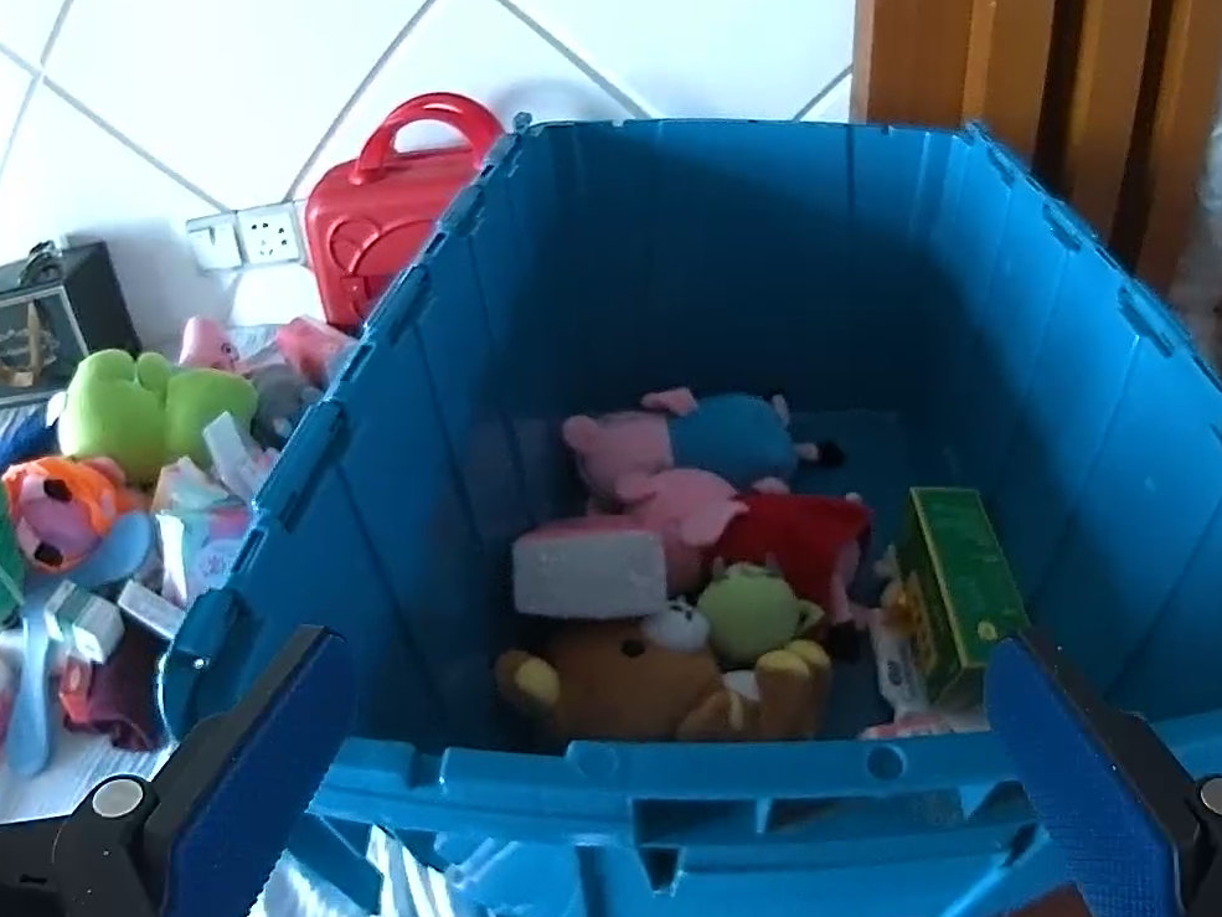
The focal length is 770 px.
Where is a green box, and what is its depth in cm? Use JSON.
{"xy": [962, 593], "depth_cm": 44.9}
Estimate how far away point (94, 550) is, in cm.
48.9
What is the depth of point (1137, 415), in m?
0.351
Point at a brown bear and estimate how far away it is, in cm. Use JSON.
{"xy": [639, 674], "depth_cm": 42.4}
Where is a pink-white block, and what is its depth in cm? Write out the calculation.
Location: (589, 571)
Edges: (511, 568), (666, 568)
Span in the image = 666 - 511 = 155 px
True span ~ 9.1 cm
Depth = focal length * true span / span in the image = 770 * 9.1 / 155 = 45.2 cm
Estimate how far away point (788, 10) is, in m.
0.828
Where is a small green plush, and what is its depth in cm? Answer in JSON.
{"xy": [751, 612], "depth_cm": 46.7}
